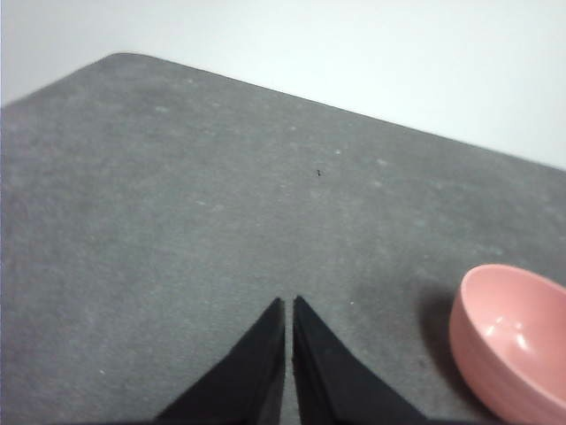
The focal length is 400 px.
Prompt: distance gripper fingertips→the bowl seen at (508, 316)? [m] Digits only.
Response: 0.248

